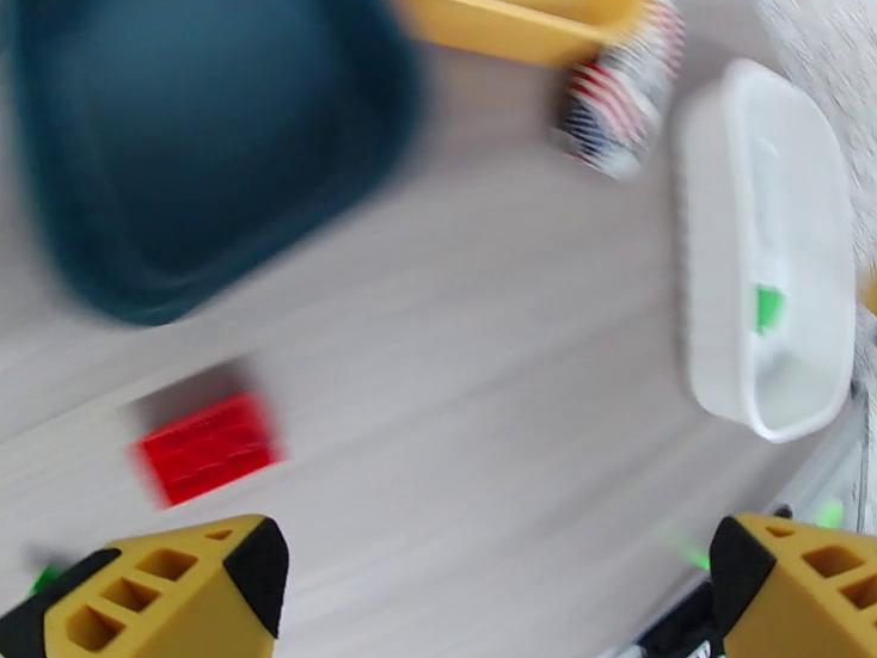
distance from camera to the yellow container at <528, 13>? Answer in a sentence. -> Measured from the camera, the yellow container at <528, 13> is 7.3 inches away.
Point the gripper at the yellow container at <528, 13>: going by the camera picture, up or down? Answer in a sentence. -> In the wrist camera image, pointing straight at the yellow container at <528, 13> requires the gripper to move up.
What tool-frame translation puts the tip on the white container at <758, 147>? Answer in a sentence. -> The three-part move needed to put the fingertips on the white container at <758, 147> is 9.0 inches to the right, 1.9 inches up and 12.5 inches forward.
side-to-side offset of the yellow container at <528, 13> from fingertips
Answer in a sentence. -> I need to move sideways to line up with the yellow container at <528, 13>, and the move is 0.7 inches to the right.
